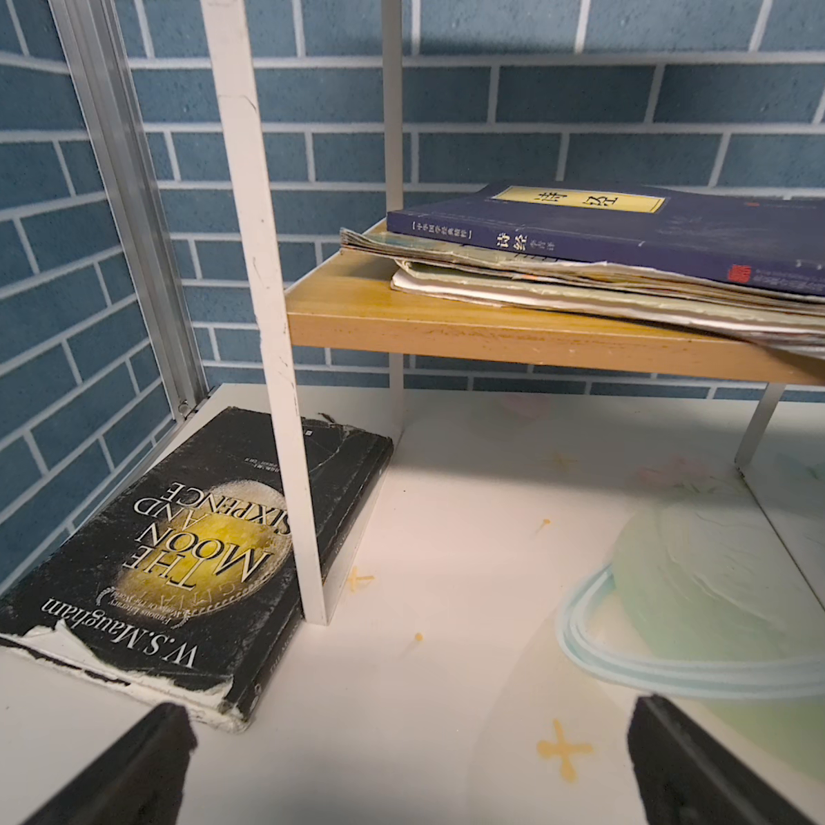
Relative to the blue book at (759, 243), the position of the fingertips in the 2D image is lower.
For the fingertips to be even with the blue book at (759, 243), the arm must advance 4.6 in.
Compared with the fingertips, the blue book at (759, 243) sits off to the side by 4.9 in to the right.
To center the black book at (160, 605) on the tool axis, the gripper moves 5.1 in to the left and 3.6 in down.
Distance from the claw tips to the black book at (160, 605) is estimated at 7.8 in.
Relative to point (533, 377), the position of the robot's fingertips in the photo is lower.
